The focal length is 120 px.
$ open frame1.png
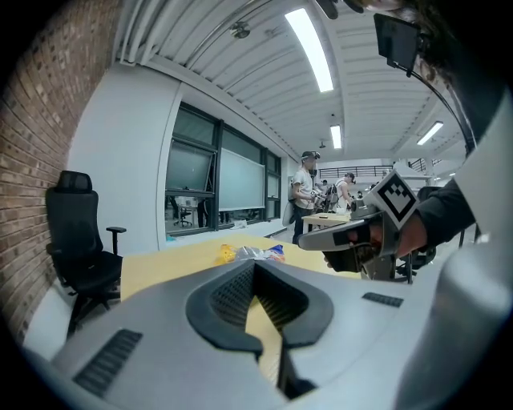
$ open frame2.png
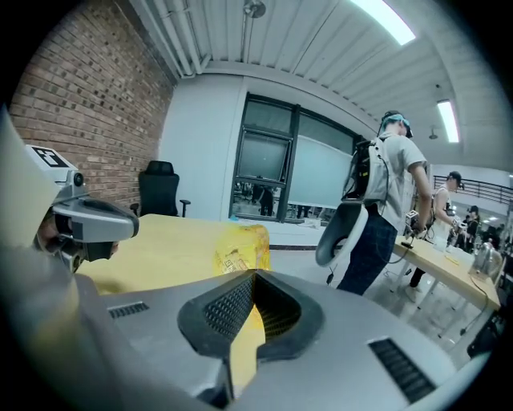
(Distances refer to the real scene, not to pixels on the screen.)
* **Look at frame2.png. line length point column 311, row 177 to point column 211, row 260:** 2.28 metres
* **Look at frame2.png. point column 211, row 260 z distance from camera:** 0.31 metres
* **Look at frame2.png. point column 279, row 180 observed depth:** 2.12 metres
